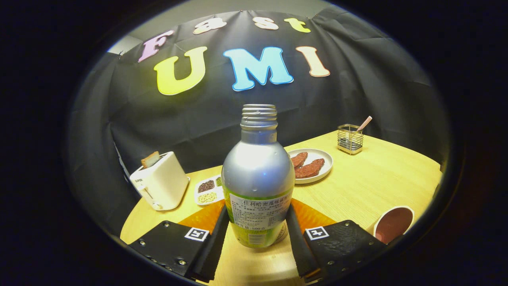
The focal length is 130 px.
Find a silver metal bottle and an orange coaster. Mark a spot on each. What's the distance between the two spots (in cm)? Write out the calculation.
Silver metal bottle: pixel (258, 174), depth: about 8.5 cm
Orange coaster: pixel (317, 218), depth: about 8.8 cm
Difference across the image: about 7.1 cm
Depth difference = 8.8 - 8.5 = 0.3 cm
Distance = sqrt(difference across the image^2 + depth difference^2) = sqrt(7.1^2 + 0.3^2) = 7.1 cm
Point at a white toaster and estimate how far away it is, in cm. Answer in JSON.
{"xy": [160, 186], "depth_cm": 26.4}
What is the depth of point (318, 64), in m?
0.606
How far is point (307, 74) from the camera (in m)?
0.611
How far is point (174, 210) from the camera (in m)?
0.295
